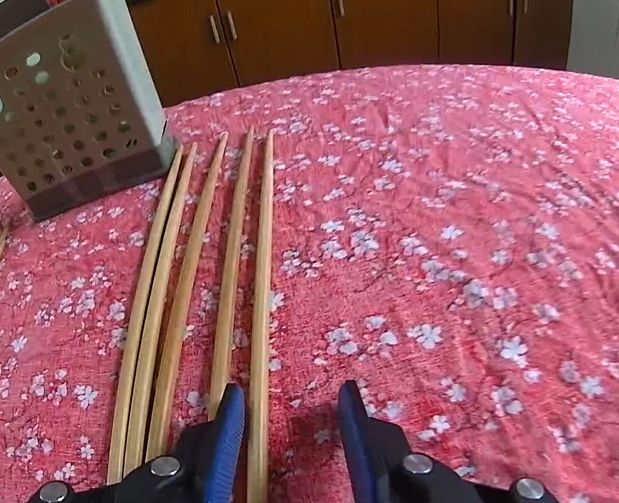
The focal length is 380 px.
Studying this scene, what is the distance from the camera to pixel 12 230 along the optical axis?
0.252m

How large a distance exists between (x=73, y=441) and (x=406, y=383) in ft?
0.461

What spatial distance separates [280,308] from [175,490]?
0.329 feet

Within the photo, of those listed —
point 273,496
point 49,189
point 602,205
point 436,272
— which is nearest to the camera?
point 273,496

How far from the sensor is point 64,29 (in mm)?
160

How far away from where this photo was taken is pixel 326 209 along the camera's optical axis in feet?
0.665

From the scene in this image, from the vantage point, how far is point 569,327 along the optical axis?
0.133m

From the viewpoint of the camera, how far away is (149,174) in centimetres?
25.2

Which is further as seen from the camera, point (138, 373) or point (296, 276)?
point (296, 276)

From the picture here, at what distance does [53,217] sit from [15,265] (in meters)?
0.051

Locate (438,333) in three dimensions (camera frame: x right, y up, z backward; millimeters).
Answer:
(52, -31, -142)

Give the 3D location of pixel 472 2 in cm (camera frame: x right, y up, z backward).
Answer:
(65.3, 101.6, -117.4)

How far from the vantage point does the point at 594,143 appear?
240 mm

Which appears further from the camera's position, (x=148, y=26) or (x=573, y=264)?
(x=148, y=26)

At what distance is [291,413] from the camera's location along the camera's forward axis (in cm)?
12.7

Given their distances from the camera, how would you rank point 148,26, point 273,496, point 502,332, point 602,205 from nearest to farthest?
point 273,496
point 502,332
point 602,205
point 148,26

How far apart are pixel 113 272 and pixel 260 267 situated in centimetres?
8.9

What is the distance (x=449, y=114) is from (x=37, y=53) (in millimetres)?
293

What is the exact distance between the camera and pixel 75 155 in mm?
225

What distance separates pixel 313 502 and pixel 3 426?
0.158m

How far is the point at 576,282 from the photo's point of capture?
149 millimetres

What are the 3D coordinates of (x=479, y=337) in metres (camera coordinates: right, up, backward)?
(0.069, -0.033, -0.139)

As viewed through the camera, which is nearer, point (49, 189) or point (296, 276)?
point (296, 276)
